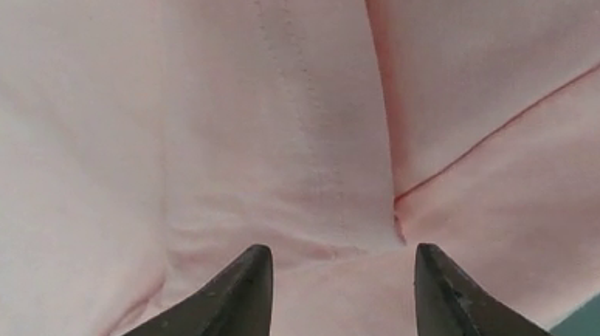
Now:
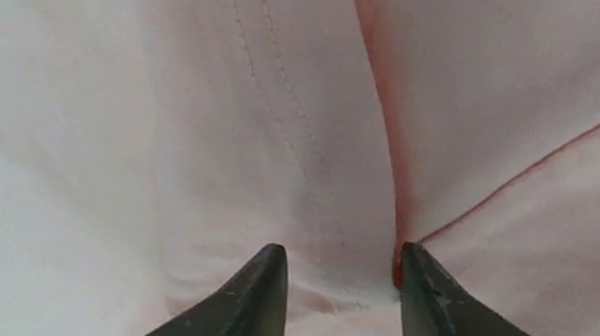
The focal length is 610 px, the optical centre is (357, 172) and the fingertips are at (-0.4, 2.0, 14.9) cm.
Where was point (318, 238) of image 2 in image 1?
[317, 189]
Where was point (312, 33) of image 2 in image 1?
out of view
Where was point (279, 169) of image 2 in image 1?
[281, 122]
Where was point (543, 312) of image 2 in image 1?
[513, 258]
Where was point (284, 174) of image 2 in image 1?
[285, 127]
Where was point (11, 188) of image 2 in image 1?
[17, 141]
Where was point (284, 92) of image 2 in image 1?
[290, 45]
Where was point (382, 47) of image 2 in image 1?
[380, 4]
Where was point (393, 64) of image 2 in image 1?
[389, 21]
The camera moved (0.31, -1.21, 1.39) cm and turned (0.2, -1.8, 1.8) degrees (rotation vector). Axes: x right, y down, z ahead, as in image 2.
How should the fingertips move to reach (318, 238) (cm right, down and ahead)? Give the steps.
Same point in image 1: (317, 189)
Lens distortion: small
With the camera's turn undone = (317, 189) rotated by (-0.2, 1.8, -1.8) degrees = (337, 192)
Disparity in y = 192 - 238 = -46 px
Pixels from centre = 192 - 172 = 20 px
Depth = (focal length * move down - pixels from centre * move ahead) / disparity = (610 * (-1.21) - 20 * 1.39) / (-46) = (-738.1 - 27.8) / (-46) = -765.9 / (-46) = 16.6 cm
Right of the camera = (x - centre x) * depth / focal length = (318 - 357) * 16.6 / 610 = -1.1 cm
Down from the camera = (y - centre y) * depth / focal length = (238 - 172) * 16.6 / 610 = 1.8 cm
From the fingertips = (right, down, depth) - fingertips = (-1.1, 1.8, 16.6) - (-0.4, 2.0, 14.9) = (-0.7, -0.2, 1.7) cm
Between the fingers? maybe
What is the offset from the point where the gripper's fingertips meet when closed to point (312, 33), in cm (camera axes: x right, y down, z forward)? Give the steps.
Same point in image 1: out of view, so can't triangulate
Depth by eye ~ 13.4 cm
Right of the camera = (x - centre x) * depth / focal length = (312 - 357) * 13.4 / 610 = -1.0 cm
Down from the camera = (y - centre y) * depth / focal length = (33 - 172) * 13.4 / 610 = -3.1 cm
From the fingertips = (right, down, depth) - fingertips = (-1.0, -3.1, 13.4) - (-0.4, 2.0, 14.9) = (-0.6, -5.1, -1.5) cm
Between the fingers? no
